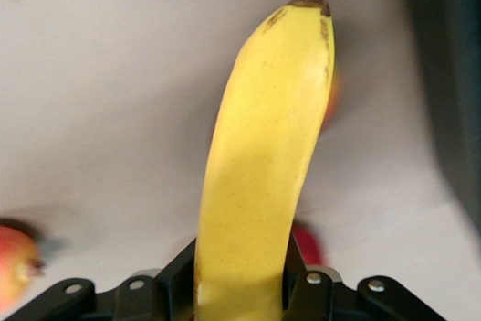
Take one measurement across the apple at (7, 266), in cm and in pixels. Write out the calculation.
True size ~ 7.2 cm
Endpoints: (7, 227), (7, 310)
Apparent size = 310 - 227 = 83 px
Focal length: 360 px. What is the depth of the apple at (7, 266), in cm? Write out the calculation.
Depth = focal length * true size / apparent size = 360 * 7.2 / 83 = 31.2 cm
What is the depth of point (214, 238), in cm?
11.8
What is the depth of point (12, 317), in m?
0.097
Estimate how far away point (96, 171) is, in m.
0.320
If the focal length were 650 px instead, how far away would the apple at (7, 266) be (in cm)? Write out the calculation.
Depth = focal length * true size / apparent size = 650 * 7.2 / 83 = 56.4 cm
